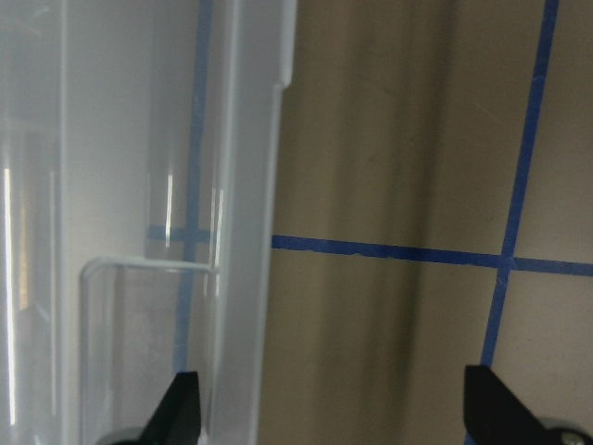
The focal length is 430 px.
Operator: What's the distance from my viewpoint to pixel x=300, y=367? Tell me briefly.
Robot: About 0.330 m.
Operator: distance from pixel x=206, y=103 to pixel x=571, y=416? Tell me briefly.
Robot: Best guess: 0.382 m.
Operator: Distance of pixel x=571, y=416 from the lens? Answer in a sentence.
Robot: I'd say 0.355 m.
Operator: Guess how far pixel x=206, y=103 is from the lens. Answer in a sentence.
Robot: That's 0.288 m.
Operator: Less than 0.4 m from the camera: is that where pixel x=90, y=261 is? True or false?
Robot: true
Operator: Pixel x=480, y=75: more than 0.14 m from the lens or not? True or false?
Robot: true
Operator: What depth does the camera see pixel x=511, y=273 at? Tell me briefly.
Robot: Roughly 0.328 m from the viewpoint.
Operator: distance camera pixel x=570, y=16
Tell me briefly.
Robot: About 0.295 m from the camera.
